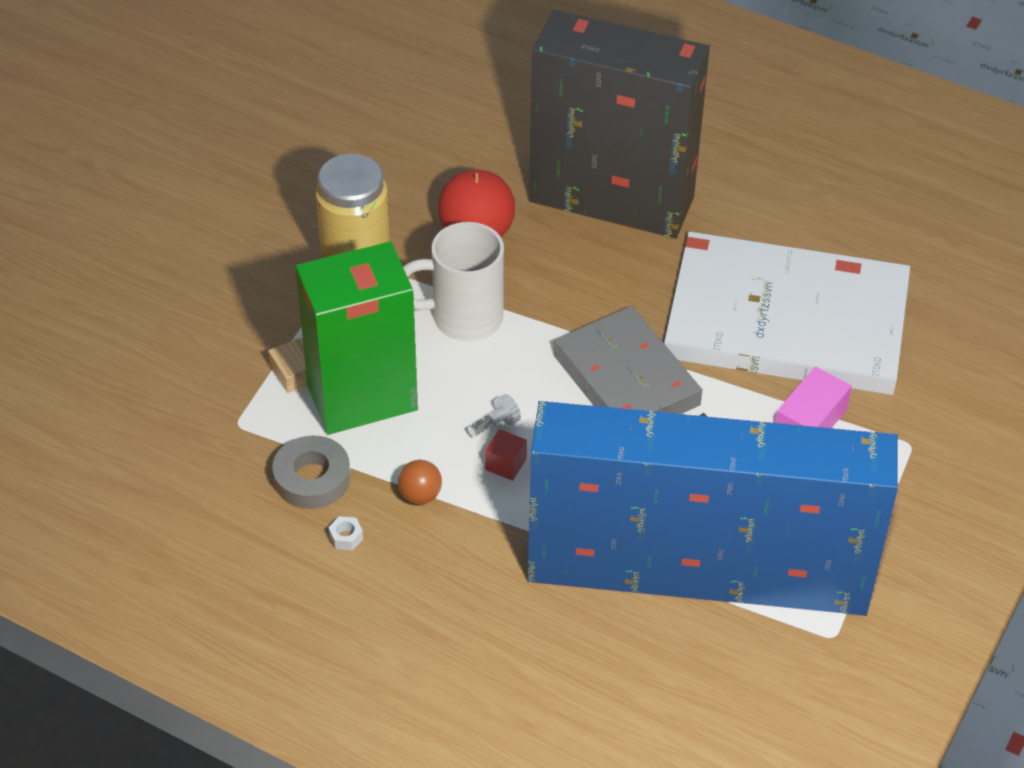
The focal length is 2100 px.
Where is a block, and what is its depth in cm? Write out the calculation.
Pixel: (289, 365)
Endpoints: (283, 344), (300, 388)
Span in pixels = √((300 − 283)² + (388 − 344)²) = 47 px
True span ≈ 4.5 cm
Depth = focal length × true span / span in pixels = 2100 × 4.5 / 47 = 201.1 cm
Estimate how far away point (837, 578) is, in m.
1.754
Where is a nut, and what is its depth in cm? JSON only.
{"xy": [345, 526], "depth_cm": 184.0}
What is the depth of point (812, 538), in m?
1.716
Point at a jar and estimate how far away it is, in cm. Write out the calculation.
Pixel: (351, 204)
Endpoints: (317, 207), (387, 201)
Span in pixels = √((387 − 317)² + (207 − 201)²) = 70 px
True span ≈ 6.6 cm
Depth = focal length × true span / span in pixels = 2100 × 6.6 / 70 = 198.0 cm
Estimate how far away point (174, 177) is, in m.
2.130
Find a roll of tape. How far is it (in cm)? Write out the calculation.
Pixel: (311, 488)
Endpoints: (273, 472), (350, 472)
Span in pixels = 350 − 273 = 77 px
True span ≈ 6.8 cm
Depth = focal length × true span / span in pixels = 2100 × 6.8 / 77 = 185.5 cm
